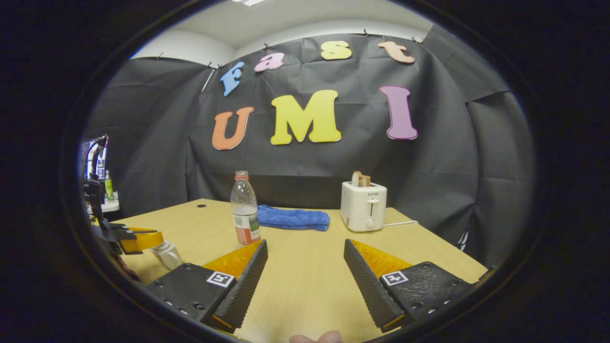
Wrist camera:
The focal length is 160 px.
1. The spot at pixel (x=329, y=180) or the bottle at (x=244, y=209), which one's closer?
the bottle at (x=244, y=209)
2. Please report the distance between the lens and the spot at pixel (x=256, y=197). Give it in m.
about 0.825 m
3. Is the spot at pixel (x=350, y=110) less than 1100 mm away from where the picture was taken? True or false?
true
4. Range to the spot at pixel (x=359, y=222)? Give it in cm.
about 44.4 cm
